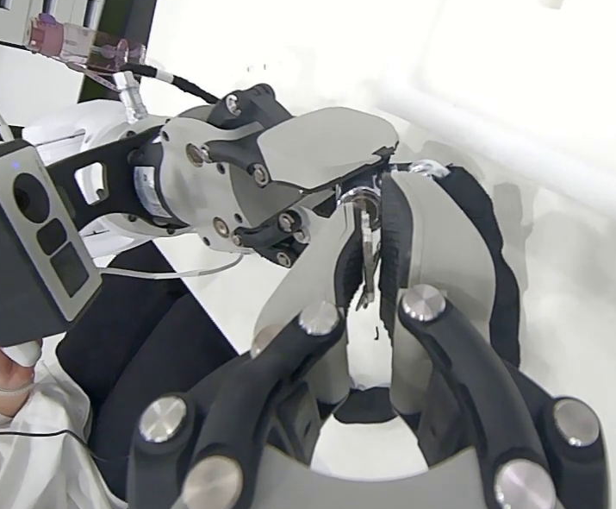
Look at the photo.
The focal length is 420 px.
Is pixel [132, 192] nearer the camera than pixel [100, 386], or is it the reverse? Answer in a sentence.
Answer: Pixel [132, 192] and pixel [100, 386] differ in depth, and the closer of them is pixel [132, 192].
Is pixel [570, 453] nearer the camera than pixel [526, 298], or is it the reverse? Answer in a sentence.
Answer: Pixel [570, 453] and pixel [526, 298] differ in depth, and the closer of them is pixel [570, 453].
Is pixel [314, 328] nearer the camera than pixel [401, 470], or is it the reverse? Answer in a sentence.
Answer: Pixel [314, 328] and pixel [401, 470] differ in depth, and the closer of them is pixel [314, 328].
From this vantage point, how far off is pixel [145, 320]? Answer in a sentence.
Answer: The estimated depth of pixel [145, 320] from the camera is 74.1 centimetres.
